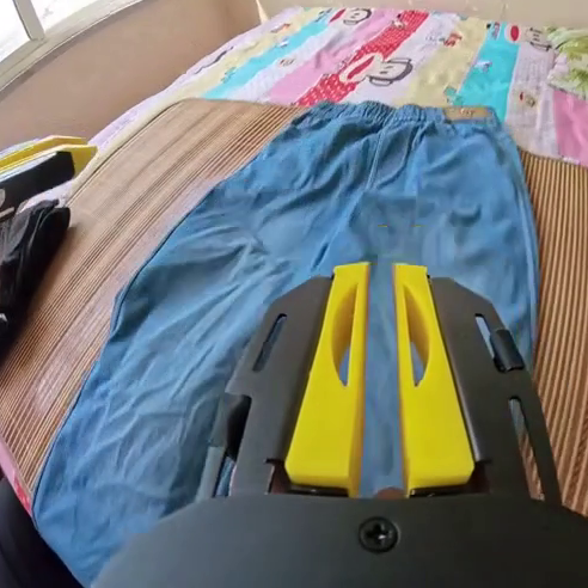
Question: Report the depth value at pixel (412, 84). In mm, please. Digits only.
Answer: 655

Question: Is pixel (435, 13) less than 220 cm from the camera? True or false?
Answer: True

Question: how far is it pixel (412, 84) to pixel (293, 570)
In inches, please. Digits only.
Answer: 33.6

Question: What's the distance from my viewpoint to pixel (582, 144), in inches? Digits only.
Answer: 17.3

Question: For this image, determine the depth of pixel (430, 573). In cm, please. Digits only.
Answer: 3.8

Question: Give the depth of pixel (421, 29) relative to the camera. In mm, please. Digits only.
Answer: 852

